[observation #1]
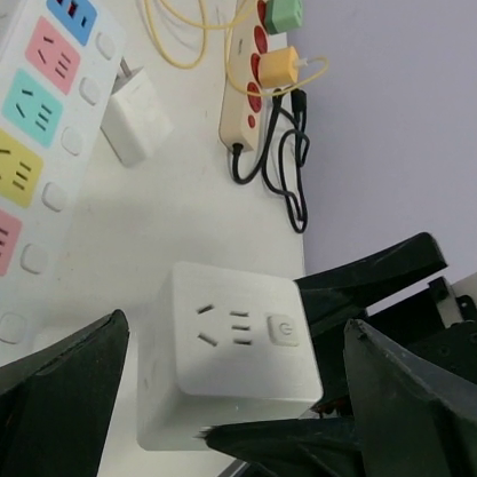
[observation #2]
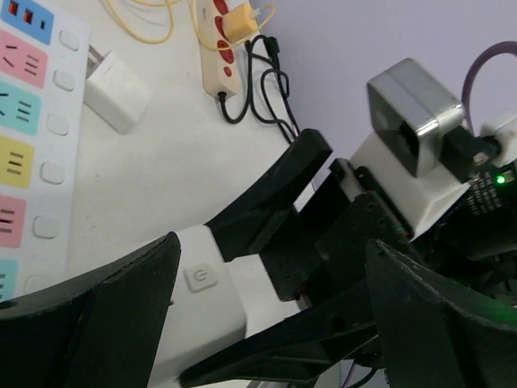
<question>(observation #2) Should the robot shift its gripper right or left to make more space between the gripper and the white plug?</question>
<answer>right</answer>
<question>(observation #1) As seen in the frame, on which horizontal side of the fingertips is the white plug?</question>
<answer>left</answer>
